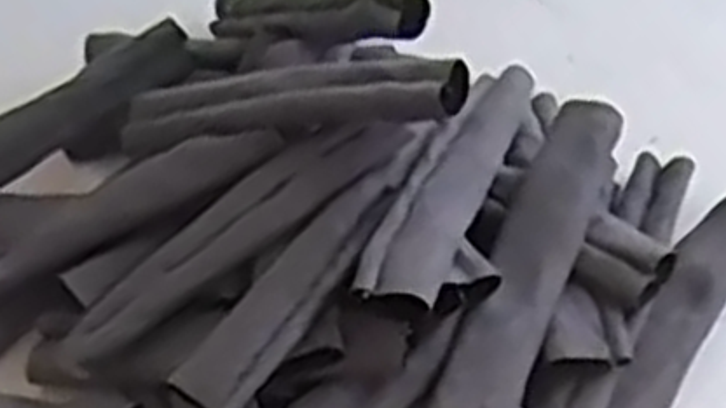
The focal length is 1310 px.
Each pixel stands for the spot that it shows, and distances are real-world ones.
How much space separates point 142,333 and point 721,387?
0.859ft

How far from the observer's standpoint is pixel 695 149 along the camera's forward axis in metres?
0.680

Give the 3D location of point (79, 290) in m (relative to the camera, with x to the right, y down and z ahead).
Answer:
(-0.130, 0.040, 0.615)

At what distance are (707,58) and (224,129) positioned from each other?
0.928 feet

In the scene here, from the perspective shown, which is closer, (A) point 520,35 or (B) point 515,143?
(B) point 515,143

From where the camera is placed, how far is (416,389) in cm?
56.1

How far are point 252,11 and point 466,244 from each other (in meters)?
0.229

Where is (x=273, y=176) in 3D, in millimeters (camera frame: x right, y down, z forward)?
(-41, -12, 606)

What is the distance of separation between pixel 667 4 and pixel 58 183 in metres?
0.362

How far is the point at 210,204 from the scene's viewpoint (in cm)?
61.3

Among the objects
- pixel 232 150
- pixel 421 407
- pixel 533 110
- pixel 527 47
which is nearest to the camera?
pixel 421 407

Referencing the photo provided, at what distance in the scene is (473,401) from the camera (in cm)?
54.9

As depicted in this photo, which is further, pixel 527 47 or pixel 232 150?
pixel 527 47

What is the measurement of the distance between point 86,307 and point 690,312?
10.89 inches

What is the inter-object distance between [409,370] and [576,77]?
24.5 centimetres

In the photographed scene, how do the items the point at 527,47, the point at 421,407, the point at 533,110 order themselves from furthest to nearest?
1. the point at 527,47
2. the point at 533,110
3. the point at 421,407

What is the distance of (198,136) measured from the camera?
62.3 centimetres

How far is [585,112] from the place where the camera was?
64.3 cm

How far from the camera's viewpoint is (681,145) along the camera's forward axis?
682mm

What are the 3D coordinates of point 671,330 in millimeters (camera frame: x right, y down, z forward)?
(139, 57, 589)

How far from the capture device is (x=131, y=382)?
602mm

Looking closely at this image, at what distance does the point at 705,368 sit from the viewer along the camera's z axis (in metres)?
0.592

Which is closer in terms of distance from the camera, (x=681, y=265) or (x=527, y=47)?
(x=681, y=265)
